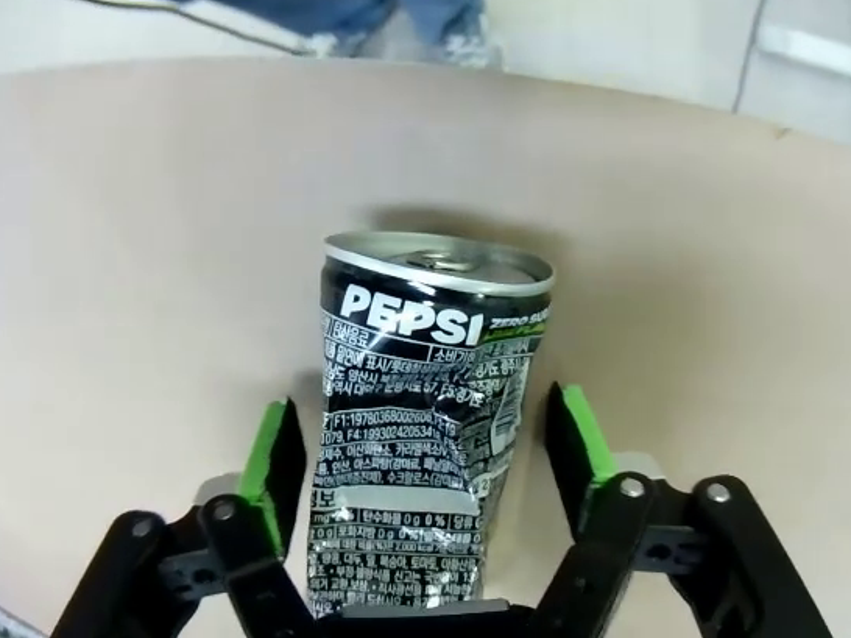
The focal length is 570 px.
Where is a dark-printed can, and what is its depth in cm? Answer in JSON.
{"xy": [432, 319], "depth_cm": 10.6}
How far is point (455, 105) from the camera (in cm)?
14.1
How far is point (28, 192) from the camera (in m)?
0.174
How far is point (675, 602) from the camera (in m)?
0.155
